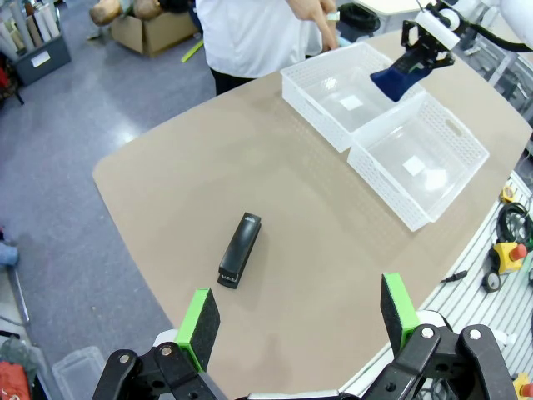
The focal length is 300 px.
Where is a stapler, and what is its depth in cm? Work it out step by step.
Position in the image: (239, 250)
Edge pixels: (224, 285), (252, 214)
Size in the image = √((252 − 224)² + (285 − 214)²) = 76 px
True size ≈ 11.9 cm
Depth = focal length × true size / size in the image = 300 × 11.9 / 76 = 47.0 cm
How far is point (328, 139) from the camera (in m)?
0.60
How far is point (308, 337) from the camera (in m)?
0.44
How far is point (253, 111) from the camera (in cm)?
63.6
